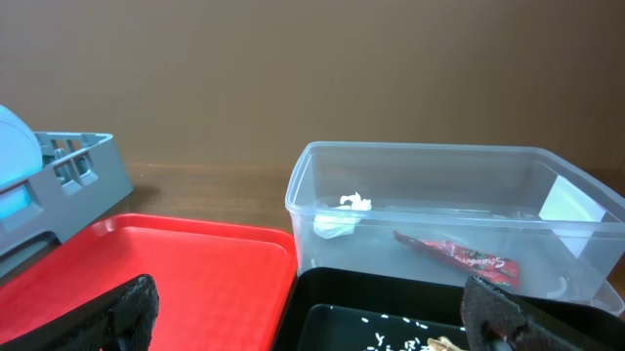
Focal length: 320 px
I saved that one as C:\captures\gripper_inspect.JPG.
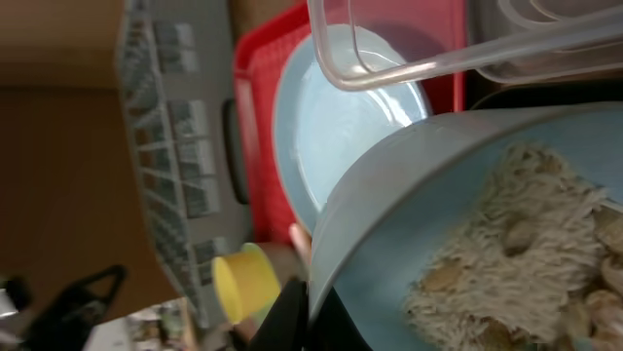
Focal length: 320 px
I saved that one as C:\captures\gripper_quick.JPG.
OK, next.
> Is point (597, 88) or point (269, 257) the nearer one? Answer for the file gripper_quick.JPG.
Point (597, 88).
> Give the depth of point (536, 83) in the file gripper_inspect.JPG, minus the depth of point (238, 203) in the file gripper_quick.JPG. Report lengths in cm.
8.9 cm.
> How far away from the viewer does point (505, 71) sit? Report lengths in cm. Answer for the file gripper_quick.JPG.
15.4 cm.
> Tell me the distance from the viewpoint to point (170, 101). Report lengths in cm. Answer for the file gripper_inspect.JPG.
61.3 cm.
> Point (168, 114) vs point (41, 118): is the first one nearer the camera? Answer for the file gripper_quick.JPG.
Yes.
